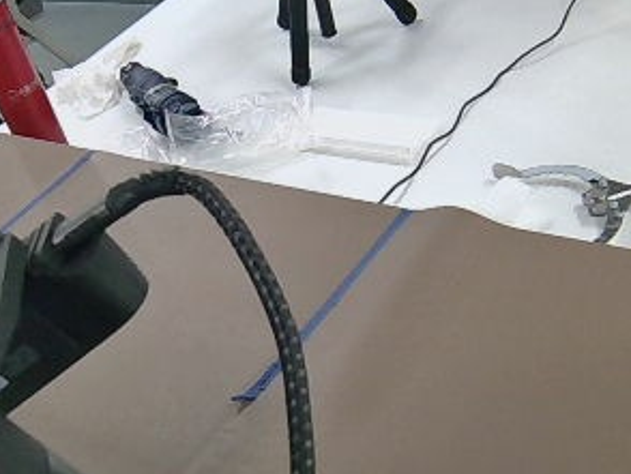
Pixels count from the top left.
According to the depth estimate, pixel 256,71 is 1.4 metres from the camera.
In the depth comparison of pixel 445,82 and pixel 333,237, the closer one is pixel 333,237.
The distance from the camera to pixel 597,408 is 0.7 metres.
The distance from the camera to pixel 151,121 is 1.3 metres.
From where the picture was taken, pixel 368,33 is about 1.4 metres away.
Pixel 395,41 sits 1.3 metres from the camera.
